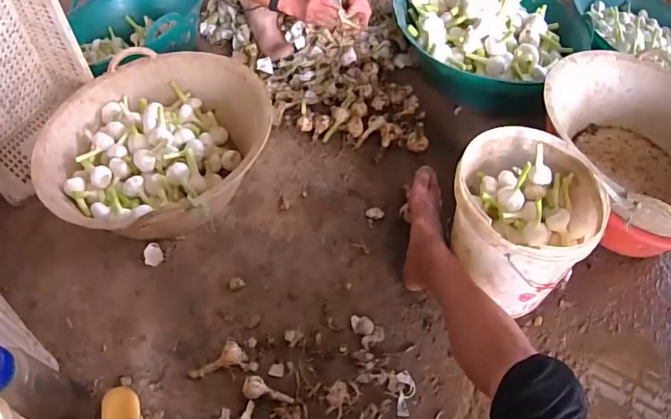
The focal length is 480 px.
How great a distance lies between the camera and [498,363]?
63.0 centimetres

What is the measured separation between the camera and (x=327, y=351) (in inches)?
32.69

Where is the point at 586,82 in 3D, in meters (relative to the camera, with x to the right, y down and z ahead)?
(0.647, -0.302, 1.068)

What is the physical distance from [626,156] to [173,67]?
1183mm

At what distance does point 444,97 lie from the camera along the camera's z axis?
1.231 metres

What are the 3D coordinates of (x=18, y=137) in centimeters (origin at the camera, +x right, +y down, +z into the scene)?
(-91.5, -20.8, 117.7)

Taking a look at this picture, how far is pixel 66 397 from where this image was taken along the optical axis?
63.1 centimetres

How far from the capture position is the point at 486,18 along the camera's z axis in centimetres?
116.7

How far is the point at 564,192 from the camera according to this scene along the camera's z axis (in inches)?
32.48

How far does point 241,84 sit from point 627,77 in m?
0.994

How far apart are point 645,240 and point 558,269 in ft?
1.030

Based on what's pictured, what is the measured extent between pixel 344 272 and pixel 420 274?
0.150 m

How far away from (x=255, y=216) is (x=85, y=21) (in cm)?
112.2

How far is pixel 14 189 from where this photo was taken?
1.043 metres

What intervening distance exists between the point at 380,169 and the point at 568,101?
0.495m

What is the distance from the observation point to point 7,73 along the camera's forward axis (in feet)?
3.609

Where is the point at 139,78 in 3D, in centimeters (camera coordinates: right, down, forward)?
(-50.2, -34.3, 114.5)

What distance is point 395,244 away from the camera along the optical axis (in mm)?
973
